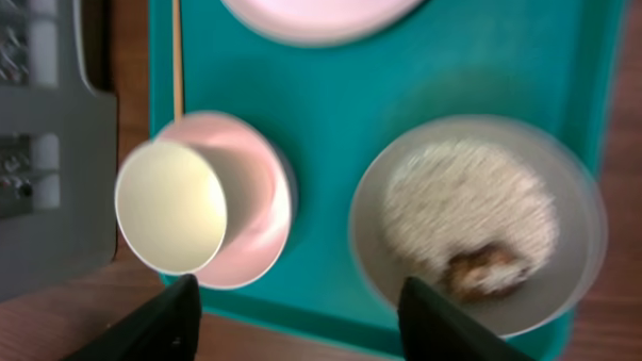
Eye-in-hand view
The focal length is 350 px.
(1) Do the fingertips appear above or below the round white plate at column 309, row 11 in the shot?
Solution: below
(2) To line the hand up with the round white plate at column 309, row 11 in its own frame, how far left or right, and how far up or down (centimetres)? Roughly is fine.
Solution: right by 1 cm, up by 7 cm
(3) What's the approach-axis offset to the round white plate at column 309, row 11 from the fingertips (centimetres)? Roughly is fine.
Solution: 19 cm
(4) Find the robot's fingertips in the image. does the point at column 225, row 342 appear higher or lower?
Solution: lower
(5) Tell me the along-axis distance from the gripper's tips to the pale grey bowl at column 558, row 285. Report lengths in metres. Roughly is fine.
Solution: 0.07 m
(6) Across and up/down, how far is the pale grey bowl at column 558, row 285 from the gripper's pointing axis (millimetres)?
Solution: right by 137 mm, down by 61 mm
